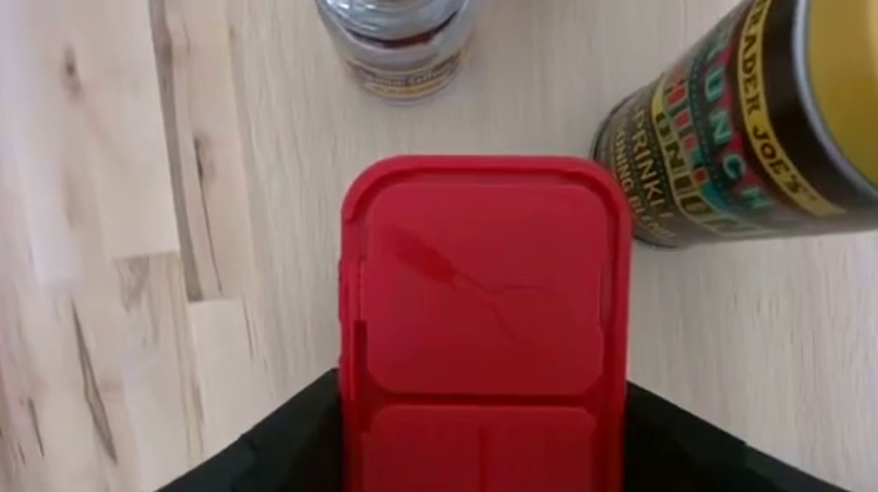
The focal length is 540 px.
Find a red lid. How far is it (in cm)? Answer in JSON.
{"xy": [488, 239], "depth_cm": 8.6}
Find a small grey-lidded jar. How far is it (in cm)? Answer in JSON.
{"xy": [399, 35], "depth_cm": 12.3}
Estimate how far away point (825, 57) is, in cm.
6.6
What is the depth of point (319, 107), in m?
0.165
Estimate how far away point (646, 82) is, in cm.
16.2
